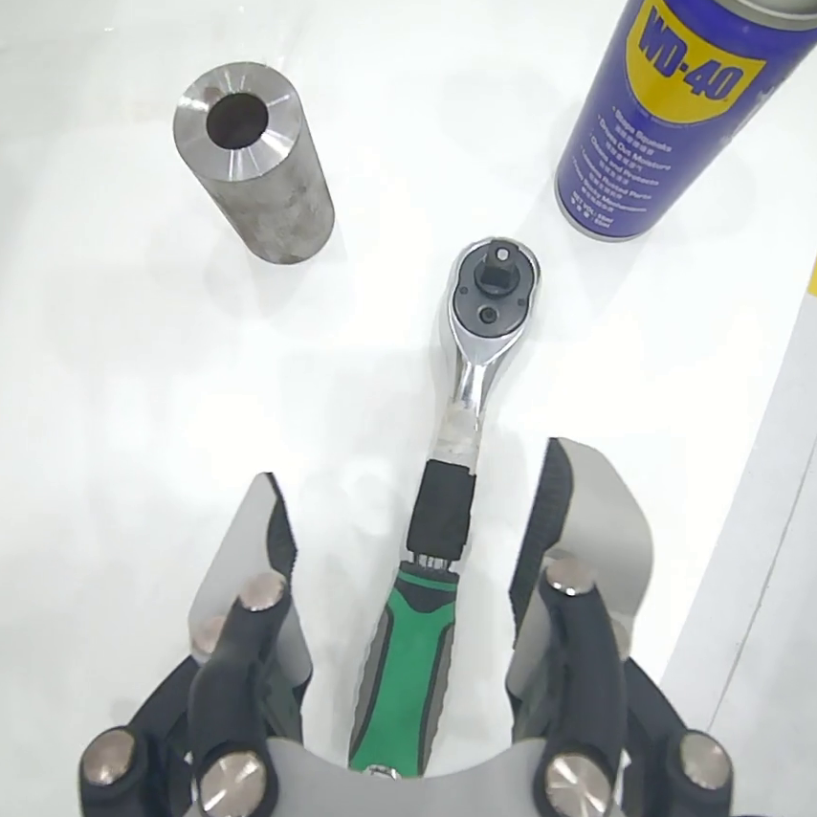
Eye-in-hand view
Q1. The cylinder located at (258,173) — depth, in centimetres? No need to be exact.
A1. 13 centimetres.

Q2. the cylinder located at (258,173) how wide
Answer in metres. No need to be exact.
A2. 0.04 metres.

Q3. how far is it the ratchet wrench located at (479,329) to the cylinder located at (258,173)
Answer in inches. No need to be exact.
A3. 3 inches.

